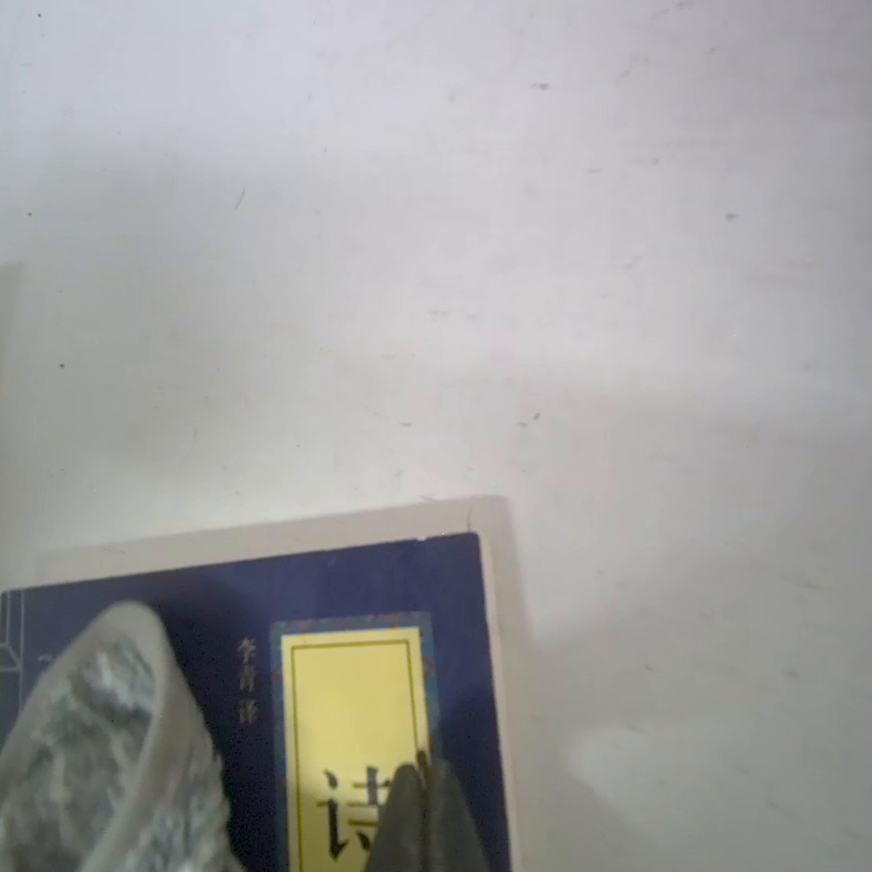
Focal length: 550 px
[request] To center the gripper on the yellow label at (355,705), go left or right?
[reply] left
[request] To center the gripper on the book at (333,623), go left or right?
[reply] left
